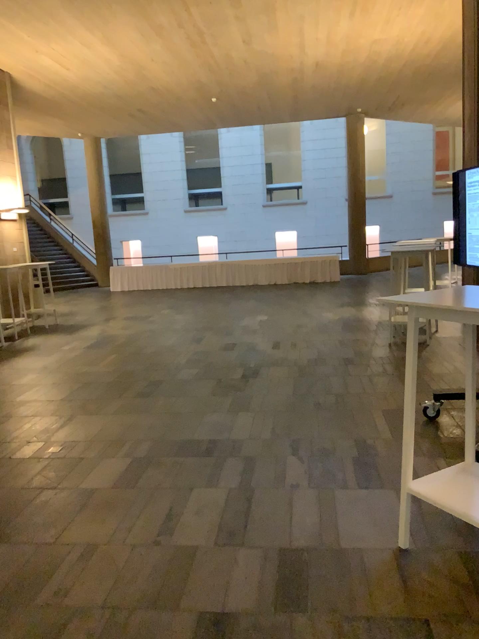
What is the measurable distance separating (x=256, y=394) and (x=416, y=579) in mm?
2782

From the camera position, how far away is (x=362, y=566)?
92.1 inches

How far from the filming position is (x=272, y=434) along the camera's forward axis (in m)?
3.96

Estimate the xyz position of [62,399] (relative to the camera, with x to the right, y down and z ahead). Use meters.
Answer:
(-1.65, 0.81, 4.96)

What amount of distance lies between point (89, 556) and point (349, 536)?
1.26 metres

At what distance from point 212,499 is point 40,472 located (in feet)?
4.14

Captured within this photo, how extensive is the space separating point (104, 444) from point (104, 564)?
4.89 ft

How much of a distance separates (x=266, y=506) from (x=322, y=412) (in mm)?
1570

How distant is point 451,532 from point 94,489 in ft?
6.61

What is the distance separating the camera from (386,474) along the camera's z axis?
10.4 feet

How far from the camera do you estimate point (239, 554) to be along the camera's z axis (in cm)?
249

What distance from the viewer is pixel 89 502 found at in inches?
121

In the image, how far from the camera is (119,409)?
15.3ft

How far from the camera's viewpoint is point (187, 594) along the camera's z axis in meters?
2.24

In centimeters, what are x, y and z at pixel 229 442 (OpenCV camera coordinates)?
(-6, 94, 386)

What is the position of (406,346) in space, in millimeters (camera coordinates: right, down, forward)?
(710, 145, 2234)

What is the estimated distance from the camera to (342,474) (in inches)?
127

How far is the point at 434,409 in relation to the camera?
158 inches
